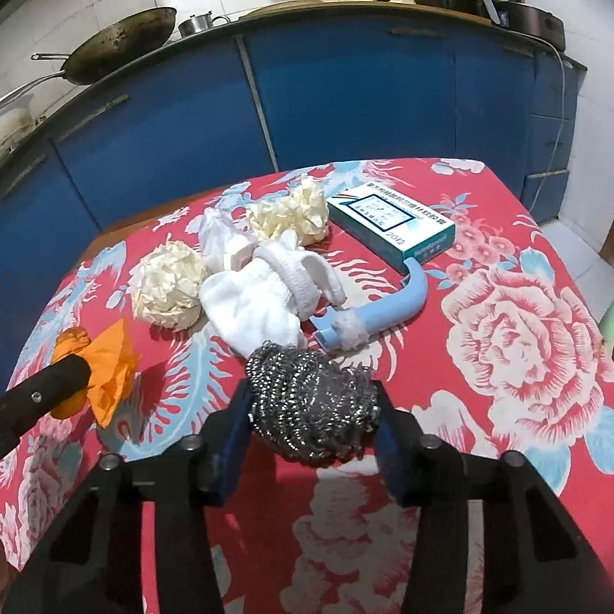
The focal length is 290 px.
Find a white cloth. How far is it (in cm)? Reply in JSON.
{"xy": [257, 303], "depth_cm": 13.7}
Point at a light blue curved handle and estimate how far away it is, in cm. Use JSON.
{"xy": [391, 310], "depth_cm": 14.1}
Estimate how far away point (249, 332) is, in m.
0.135
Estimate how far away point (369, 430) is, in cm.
10.2
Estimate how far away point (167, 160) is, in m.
0.431
